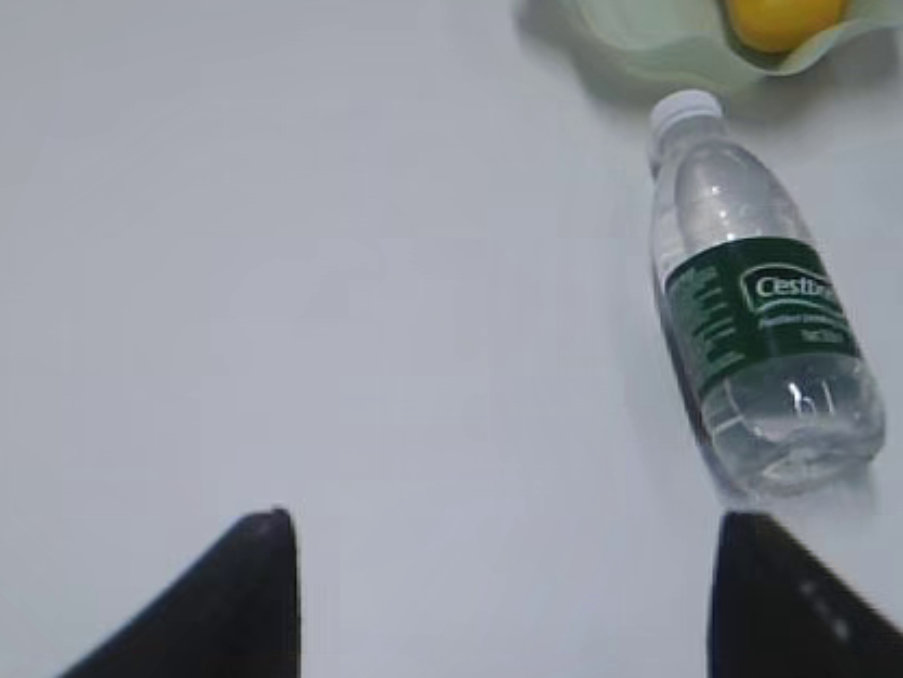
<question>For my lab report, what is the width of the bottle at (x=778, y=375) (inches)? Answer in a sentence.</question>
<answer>Measured across, the bottle at (x=778, y=375) comes to 2 in.</answer>
